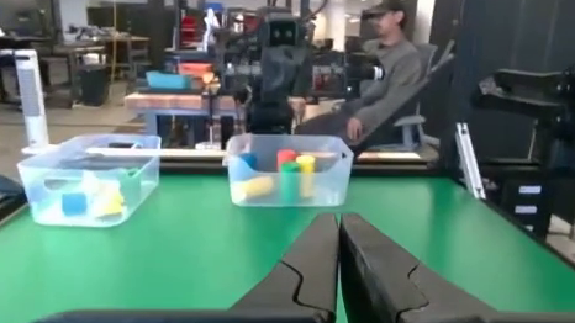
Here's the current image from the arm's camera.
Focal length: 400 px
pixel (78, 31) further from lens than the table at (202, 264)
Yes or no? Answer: yes
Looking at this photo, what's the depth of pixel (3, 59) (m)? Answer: 4.753 m
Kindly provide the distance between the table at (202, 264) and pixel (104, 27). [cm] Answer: 487.5 cm
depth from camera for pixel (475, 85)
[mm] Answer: 738 mm
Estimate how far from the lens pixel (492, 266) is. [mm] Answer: 469 mm
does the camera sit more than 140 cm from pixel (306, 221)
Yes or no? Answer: no
